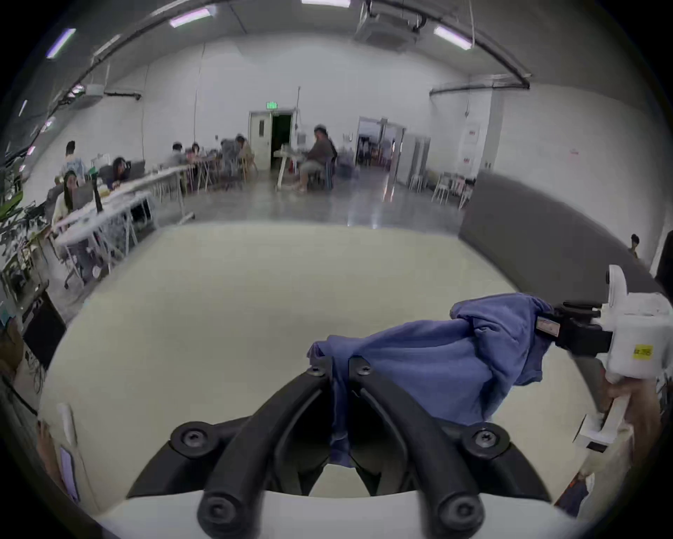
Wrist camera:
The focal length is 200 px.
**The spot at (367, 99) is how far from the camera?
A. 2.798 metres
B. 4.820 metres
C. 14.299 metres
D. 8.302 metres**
B

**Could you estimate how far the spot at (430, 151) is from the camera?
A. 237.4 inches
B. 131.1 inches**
A

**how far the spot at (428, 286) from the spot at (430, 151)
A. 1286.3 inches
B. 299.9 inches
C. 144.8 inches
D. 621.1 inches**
B

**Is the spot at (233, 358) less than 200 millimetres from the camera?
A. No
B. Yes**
A

